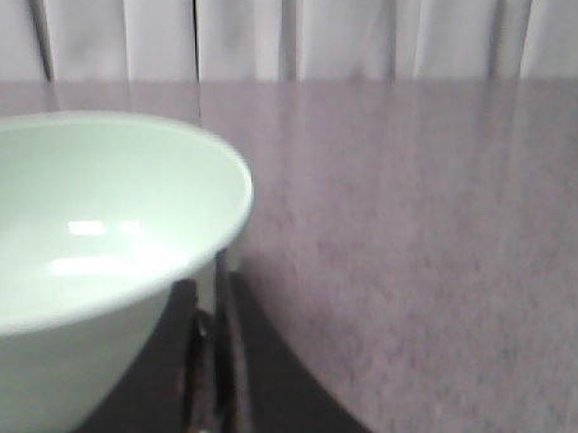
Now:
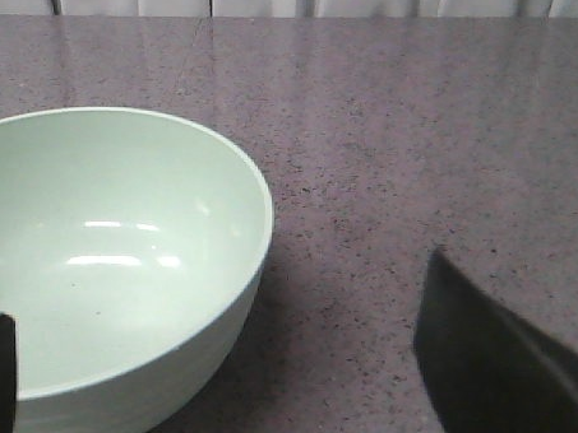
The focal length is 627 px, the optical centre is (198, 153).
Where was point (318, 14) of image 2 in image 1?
[300, 78]
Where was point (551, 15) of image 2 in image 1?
[521, 76]
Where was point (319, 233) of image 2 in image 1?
[304, 254]
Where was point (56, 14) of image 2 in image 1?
[49, 80]
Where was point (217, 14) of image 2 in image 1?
[203, 77]
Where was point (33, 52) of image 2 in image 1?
[25, 110]
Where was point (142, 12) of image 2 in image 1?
[131, 76]
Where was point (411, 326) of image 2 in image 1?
[397, 333]
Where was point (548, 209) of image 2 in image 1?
[528, 230]
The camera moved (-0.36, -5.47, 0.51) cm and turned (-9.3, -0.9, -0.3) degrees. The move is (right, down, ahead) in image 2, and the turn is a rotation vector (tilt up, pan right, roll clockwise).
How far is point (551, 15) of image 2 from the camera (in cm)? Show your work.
Match in image 1: (521, 76)
Lens distortion: small
With the camera's turn undone = (521, 76) rotated by (9.3, 0.9, 0.3) degrees = (546, -30)
Parallax in y = -30 − 15 = -45 px
Pixels from centre = -30 − 153 = -183 px
Depth = (focal length × move down − pixels from centre × move ahead) / parallax = (627 × (-5.47) − (-183) × 0.51) / (-45) = (-3429.69 − (-93.33)) / (-45) = -3336.36 / (-45) = 74.1 cm
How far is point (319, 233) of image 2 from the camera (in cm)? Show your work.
Match in image 1: (304, 254)
Lens distortion: small
With the camera's turn undone = (304, 254) rotated by (9.3, 0.9, 0.3) degrees = (312, 152)
Parallax in y = 152 − 233 = -81 px
Pixels from centre = 152 − 153 = -1 px
Depth = (focal length × move down − pixels from centre × move ahead) / parallax = (627 × (-5.47) − (-1) × 0.51) / (-81) = (-3429.69 − (-0.51)) / (-81) = -3429.18 / (-81) = 42.3 cm
